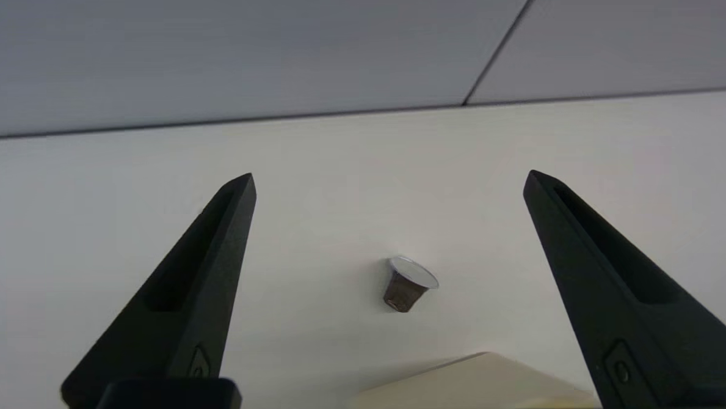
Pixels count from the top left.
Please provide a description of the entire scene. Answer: Two dark gripper fingers extend into the view from the left and right, above a plain white surface. A small brown capsule with a silvery lid lies between them, and part of a pale, beige object is visible at the bottom edge. Grey panels run along the top of the view.
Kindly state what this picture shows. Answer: The picture shows a small coffee capsule lying on a white surface between the two dark fingers of a gripper.
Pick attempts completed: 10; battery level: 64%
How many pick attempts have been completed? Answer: A total of 10 pick attempts have been completed.
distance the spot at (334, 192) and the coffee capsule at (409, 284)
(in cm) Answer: About 8.9 centimetres.
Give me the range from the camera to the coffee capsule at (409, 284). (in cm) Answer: About 25.3 centimetres.
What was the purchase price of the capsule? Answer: The photo cannot show that.
